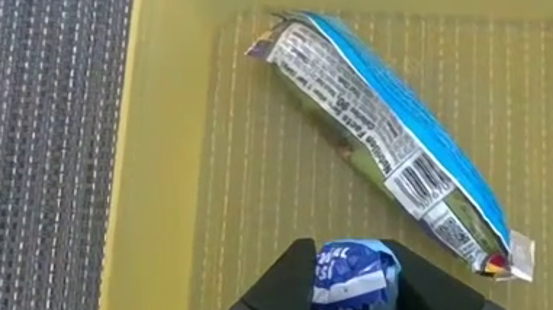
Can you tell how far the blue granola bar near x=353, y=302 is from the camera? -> 8.3 centimetres
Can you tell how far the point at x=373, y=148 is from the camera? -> 16.7 centimetres
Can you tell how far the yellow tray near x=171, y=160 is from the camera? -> 16.8 centimetres
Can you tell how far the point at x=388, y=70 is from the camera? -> 16.9 centimetres
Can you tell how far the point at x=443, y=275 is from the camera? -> 8.0 centimetres
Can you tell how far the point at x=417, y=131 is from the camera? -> 15.8 centimetres
